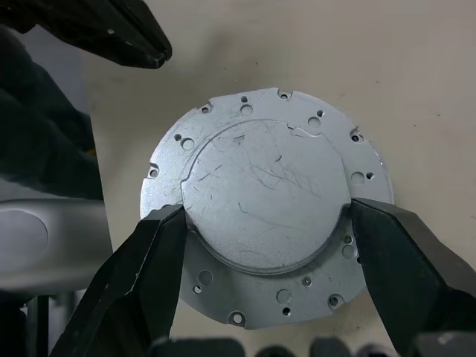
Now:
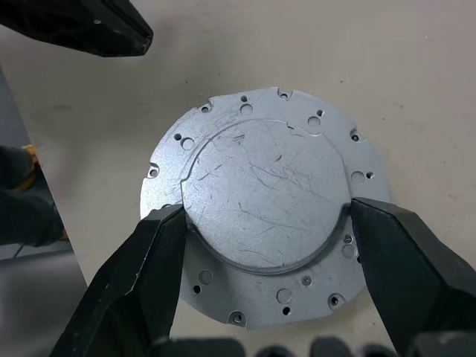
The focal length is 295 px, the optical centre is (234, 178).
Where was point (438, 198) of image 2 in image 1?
[449, 221]
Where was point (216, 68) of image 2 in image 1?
[253, 60]
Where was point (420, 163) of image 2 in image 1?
[438, 181]
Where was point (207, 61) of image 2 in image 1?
[246, 52]
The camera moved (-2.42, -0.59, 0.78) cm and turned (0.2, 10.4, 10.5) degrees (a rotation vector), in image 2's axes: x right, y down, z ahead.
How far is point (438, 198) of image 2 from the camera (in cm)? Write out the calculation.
Match in image 1: (449, 221)
Lens distortion: small
Without the rotation = (449, 221) rotated by (-0.2, -10.4, -10.5) degrees = (380, 186)
Parallax in x = 380 - 438 = -58 px
Pixels from centre = 380 - 234 = 146 px
Depth = (focal length · move right - pixels from centre · move ahead) / parallax = (295 · (-2.42) - 146 · 0.78) / (-58) = (-713.9 - 113.88) / (-58) = -827.78 / (-58) = 14.3 cm
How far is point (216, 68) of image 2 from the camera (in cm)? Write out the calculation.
Match in image 1: (253, 60)
Lens distortion: small
Without the rotation = (253, 60) rotated by (-0.2, -10.4, -10.5) degrees = (178, 63)
Parallax in x = 178 - 216 = -38 px
Pixels from centre = 178 - 234 = -56 px
Depth = (focal length · move right - pixels from centre · move ahead) / parallax = (295 · (-2.42) - (-56) · 0.78) / (-38) = (-713.9 - (-43.68)) / (-38) = -670.22 / (-38) = 17.6 cm
